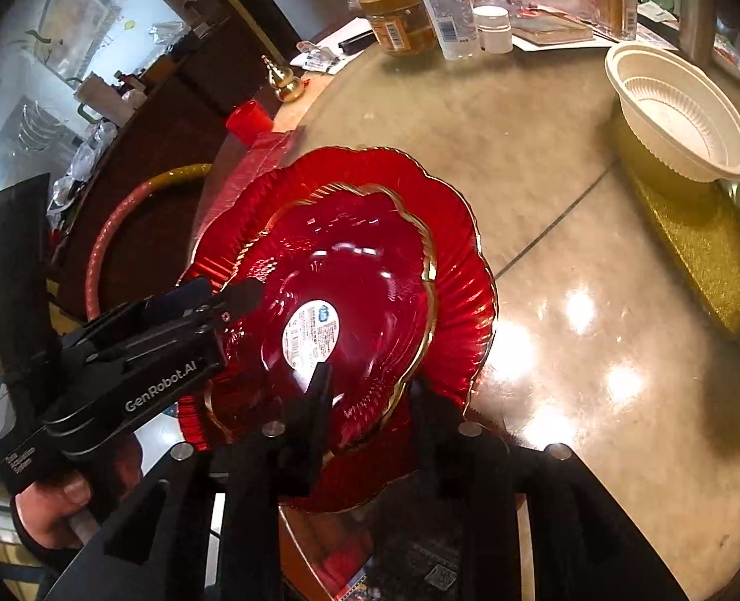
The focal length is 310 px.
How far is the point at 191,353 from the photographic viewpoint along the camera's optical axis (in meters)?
0.100

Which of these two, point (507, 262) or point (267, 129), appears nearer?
point (507, 262)

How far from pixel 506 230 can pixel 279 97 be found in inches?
14.51

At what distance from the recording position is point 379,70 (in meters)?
0.310

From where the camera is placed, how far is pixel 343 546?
16.2 centimetres

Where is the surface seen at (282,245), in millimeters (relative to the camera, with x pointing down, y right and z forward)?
(-37, -59, 199)

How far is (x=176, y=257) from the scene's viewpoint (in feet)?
2.885

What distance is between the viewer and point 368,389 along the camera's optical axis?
0.494ft

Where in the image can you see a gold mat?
(695, 233)

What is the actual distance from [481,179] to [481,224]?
0.136ft

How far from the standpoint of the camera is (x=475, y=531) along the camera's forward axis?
0.045 meters

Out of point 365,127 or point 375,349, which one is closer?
point 375,349

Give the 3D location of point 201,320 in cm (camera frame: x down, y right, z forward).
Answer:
(0.9, -7.7, 12.4)

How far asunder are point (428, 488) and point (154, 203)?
1.045 m

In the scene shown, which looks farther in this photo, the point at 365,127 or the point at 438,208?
the point at 365,127

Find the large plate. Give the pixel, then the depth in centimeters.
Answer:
(462, 233), 12.8 centimeters

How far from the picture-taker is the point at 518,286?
184 mm

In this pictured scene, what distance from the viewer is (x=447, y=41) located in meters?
0.217

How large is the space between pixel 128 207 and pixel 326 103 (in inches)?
30.61
